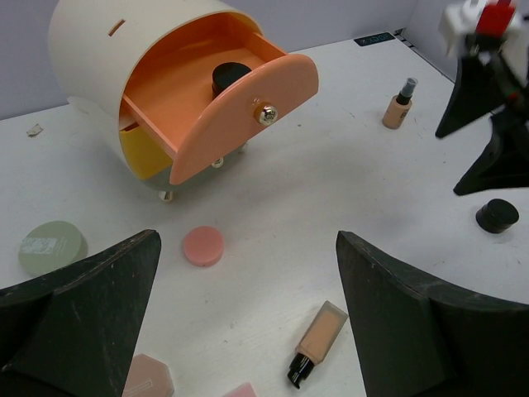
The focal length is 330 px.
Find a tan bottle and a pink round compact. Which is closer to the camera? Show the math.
Tan bottle: at (401, 103), depth ≈ 57.9 cm
Pink round compact: at (204, 240), depth ≈ 44.9 cm
Compare the depths: 44.9 < 57.9
Closer to the camera: pink round compact
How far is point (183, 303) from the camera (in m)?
0.415
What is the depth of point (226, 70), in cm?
35.0
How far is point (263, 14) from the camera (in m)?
0.643
